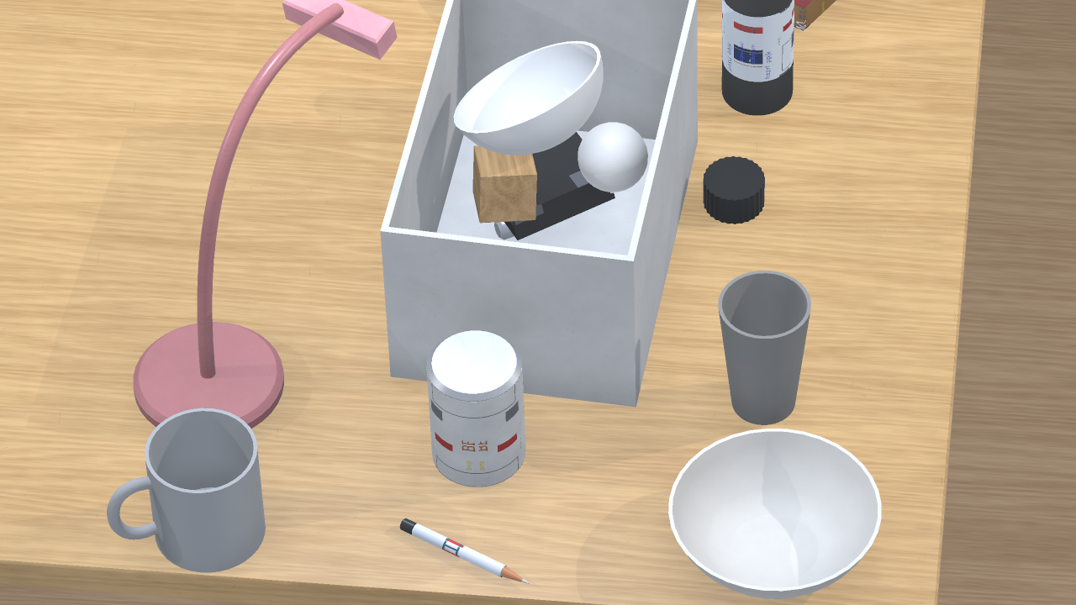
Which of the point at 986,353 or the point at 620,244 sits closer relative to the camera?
the point at 620,244

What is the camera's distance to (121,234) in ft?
13.55

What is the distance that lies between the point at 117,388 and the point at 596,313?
40.1 cm

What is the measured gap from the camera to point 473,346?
3.89 m

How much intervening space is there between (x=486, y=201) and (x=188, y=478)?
0.33m

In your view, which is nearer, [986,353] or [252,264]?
[252,264]

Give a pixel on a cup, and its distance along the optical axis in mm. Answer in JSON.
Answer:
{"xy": [764, 343], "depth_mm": 3883}

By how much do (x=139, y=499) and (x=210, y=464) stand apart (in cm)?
6.6

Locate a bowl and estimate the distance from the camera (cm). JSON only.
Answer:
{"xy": [533, 99], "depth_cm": 407.2}

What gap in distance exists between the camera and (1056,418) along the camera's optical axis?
5.13m

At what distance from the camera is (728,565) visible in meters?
3.87

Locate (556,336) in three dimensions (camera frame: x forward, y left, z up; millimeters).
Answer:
(3942, -14, -27)

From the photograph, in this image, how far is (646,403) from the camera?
3.99m

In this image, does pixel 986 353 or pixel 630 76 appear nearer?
pixel 630 76

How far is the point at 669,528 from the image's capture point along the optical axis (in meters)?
3.90

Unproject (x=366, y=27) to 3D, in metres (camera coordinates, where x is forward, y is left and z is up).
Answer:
(3.933, 0.135, 0.217)

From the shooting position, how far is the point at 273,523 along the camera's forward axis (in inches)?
154.05

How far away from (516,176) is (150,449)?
1.274 feet

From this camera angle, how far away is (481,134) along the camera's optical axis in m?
3.98
